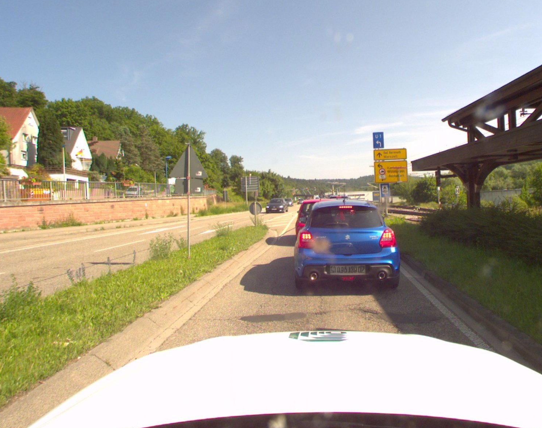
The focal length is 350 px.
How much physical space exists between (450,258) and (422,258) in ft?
1.83

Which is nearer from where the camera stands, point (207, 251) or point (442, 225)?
point (207, 251)

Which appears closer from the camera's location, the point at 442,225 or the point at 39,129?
the point at 442,225

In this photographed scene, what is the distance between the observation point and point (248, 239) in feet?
38.3

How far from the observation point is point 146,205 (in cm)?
2685

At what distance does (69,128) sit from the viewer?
72521 mm

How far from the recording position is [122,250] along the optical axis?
11.4 metres

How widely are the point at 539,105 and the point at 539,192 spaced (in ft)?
206

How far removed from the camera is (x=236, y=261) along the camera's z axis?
8379 mm

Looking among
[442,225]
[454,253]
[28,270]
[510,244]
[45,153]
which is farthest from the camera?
[45,153]

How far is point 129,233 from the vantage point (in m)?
17.3

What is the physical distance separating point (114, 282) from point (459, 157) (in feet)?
31.2

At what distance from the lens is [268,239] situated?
12486 mm

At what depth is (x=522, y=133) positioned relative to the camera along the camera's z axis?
709 centimetres

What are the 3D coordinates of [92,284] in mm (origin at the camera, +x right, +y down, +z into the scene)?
(-2683, 1054, 5887)

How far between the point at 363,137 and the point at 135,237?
483 inches

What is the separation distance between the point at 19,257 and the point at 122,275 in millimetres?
5848

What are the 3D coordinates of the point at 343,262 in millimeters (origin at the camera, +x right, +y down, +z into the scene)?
(1177, 749, 5512)

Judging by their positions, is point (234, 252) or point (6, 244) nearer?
point (234, 252)

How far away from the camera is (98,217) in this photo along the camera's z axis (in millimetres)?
22593

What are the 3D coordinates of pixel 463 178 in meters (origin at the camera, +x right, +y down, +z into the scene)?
(7.20, -1.31, 12.32)

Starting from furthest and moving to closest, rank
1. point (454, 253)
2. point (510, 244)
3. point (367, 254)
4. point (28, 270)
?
1. point (28, 270)
2. point (454, 253)
3. point (510, 244)
4. point (367, 254)

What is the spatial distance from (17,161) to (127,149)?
23.5 meters
